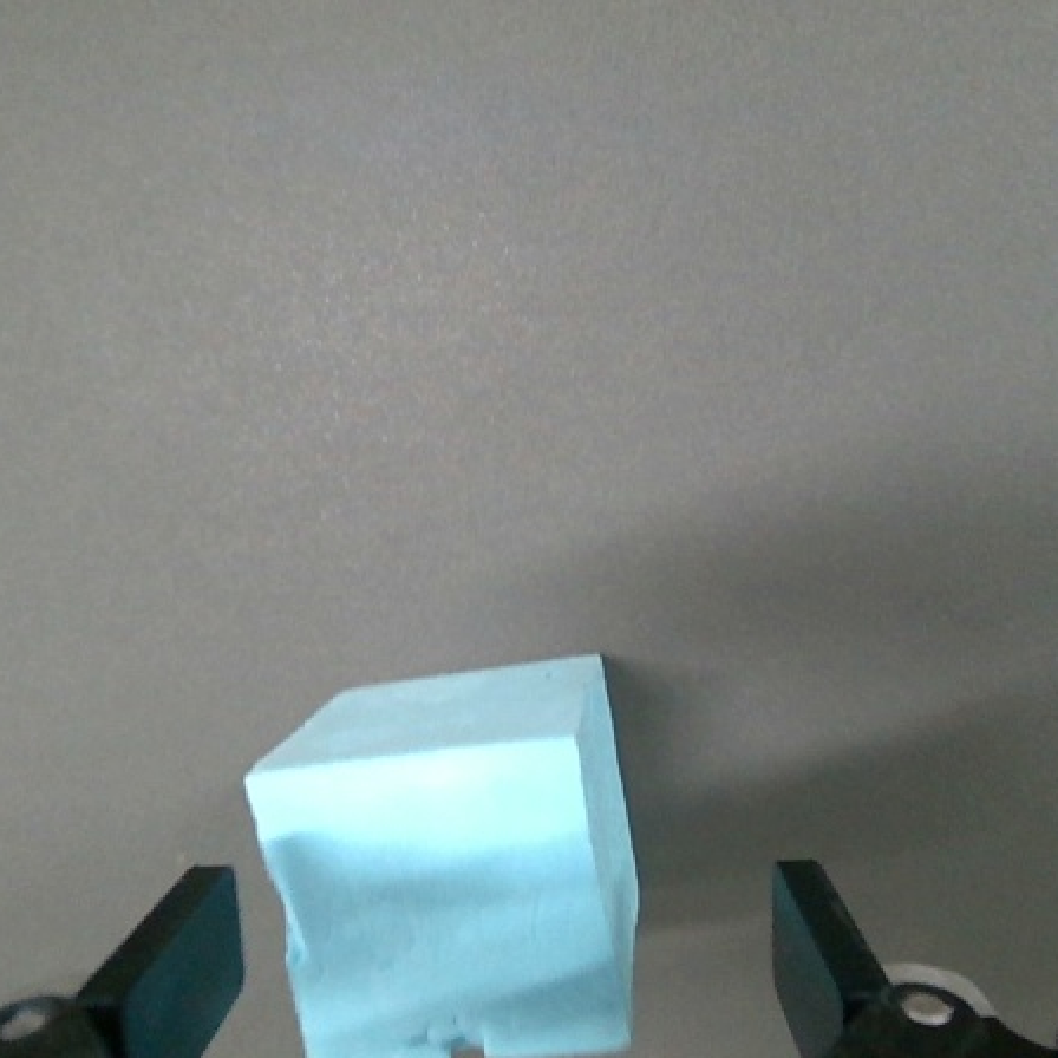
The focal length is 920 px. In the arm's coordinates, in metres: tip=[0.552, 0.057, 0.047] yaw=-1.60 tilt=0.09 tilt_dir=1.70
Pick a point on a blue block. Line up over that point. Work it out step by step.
Blue block: at (454, 884)
Going straight down, the gripper lands at: (509, 923)
Offset right in the image ≈ -0.006 m
Offset up in the image ≈ 0.015 m
Image right, in the arm's axes = (cos(yaw), sin(yaw)) = (cos(-1.60), sin(-1.60)) = (-0.029, -1.000)
Image up, in the arm's axes = (-sin(yaw), cos(yaw)) = (1.000, -0.029)
Move = offset right × image right + offset up × image up = -0.006 × (-0.029, -1.000) + 0.015 × (1.000, -0.029) = (0.015, 0.006) m
Goal = tip + move = (0.552, 0.057) + (0.015, 0.006) = (0.567, 0.063) m
Length of the move = √(0.015² + 0.006²) = 0.016 m
Lined up before moving (within 0.02 m)? 0.016 < 0.02, so yes
